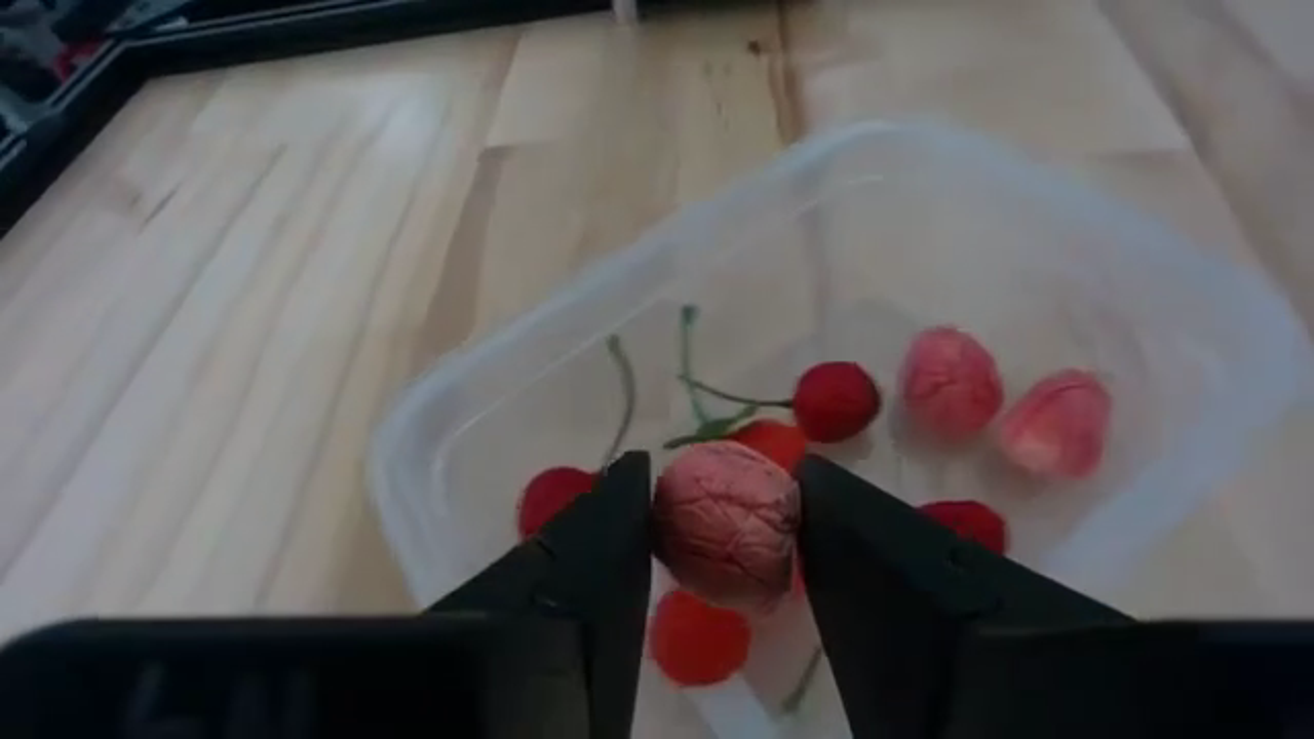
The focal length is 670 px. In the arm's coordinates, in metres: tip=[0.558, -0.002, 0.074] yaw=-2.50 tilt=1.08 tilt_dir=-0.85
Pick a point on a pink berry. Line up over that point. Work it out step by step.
Pink berry: pixel (723, 520)
Going straight down, the gripper lands at: (723, 491)
Error right in the image ≈ -0.001 m
Error up in the image ≈ -0.011 m
Image right, in the arm's axes = (cos(yaw), sin(yaw)) = (cos(-2.50), sin(-2.50)) = (-0.801, -0.598)
Image up, in the arm's axes = (-sin(yaw), cos(yaw)) = (0.598, -0.801)
Move = error right · image right + error up · image up = -0.001 · (-0.801, -0.598) + (-0.011) · (0.598, -0.801) = (-0.006, 0.009) m
New position = tip + move = (0.558, -0.002) + (-0.006, 0.009) = (0.552, 0.007) m
Length of the move = √((-0.006)² + 0.009²) = 0.011 m
Lined up to begin with (within 0.02 m)? 0.011 < 0.02, so yes
